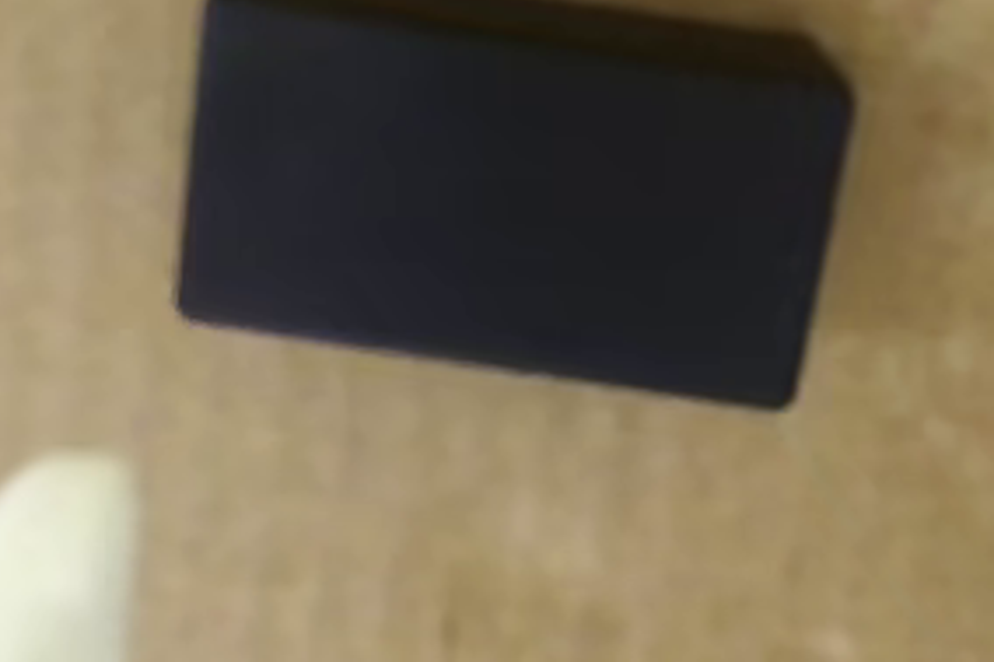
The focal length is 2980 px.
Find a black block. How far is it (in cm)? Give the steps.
Location: (439, 169)
Endpoints: (193, 133), (827, 229)
Size in pixels = √((827 − 193)² + (229 − 133)²) = 641 px
True size ≈ 3.6 cm
Distance = focal length × true size ÷ size in pixels = 2980 × 3.6 ÷ 641 = 16.7 cm
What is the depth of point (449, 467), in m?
0.19
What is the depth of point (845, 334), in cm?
18.6
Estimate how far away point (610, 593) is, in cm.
19.2
